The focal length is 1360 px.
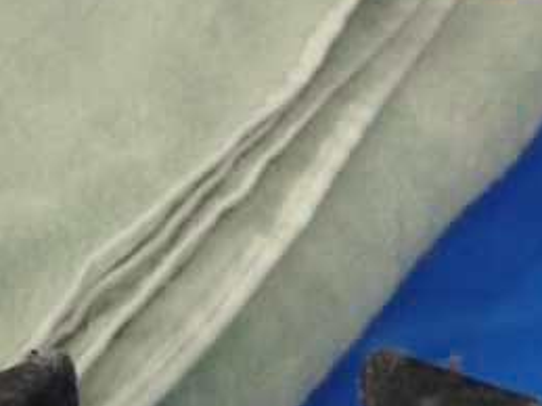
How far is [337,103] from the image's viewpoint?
41.7cm

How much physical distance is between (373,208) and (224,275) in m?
0.05

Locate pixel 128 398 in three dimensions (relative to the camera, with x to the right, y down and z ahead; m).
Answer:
(-0.038, 0.053, 0.363)

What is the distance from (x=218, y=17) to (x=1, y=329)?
0.405ft

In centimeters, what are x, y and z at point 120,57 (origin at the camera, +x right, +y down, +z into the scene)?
(-4.8, -4.6, 43.8)

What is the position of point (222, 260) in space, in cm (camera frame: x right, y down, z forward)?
(-1.4, 1.7, 39.3)

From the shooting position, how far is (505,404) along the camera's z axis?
12.7 centimetres

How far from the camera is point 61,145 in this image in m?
0.43

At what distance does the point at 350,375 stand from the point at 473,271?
5.6 cm

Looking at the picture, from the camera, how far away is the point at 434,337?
424 millimetres

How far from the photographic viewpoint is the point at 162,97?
43.1cm

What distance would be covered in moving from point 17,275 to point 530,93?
17.2cm

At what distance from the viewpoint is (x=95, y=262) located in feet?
1.28

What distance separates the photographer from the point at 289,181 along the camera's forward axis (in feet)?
1.33

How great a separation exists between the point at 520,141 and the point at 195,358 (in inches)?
5.49

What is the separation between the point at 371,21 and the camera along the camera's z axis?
430 mm

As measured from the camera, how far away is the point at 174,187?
40.4cm

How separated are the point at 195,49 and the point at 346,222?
3.05 inches
